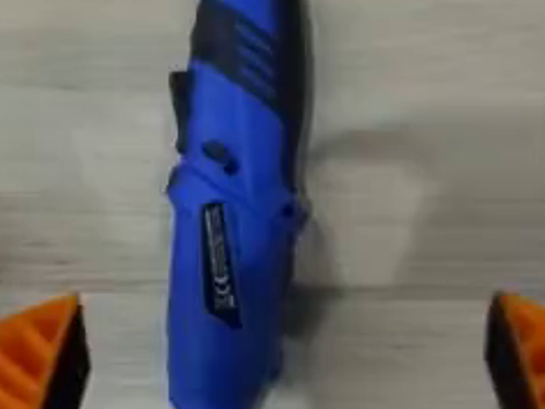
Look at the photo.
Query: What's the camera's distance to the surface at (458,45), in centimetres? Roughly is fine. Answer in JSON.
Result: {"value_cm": 37}
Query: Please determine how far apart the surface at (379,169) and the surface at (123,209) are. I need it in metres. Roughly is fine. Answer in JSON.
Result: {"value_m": 0.12}
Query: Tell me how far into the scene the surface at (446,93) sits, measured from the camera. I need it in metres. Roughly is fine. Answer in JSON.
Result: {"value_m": 0.37}
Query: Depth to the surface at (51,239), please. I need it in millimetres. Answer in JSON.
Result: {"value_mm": 383}
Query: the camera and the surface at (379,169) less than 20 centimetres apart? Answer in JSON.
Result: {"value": false}
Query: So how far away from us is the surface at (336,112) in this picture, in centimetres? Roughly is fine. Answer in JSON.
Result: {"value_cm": 38}
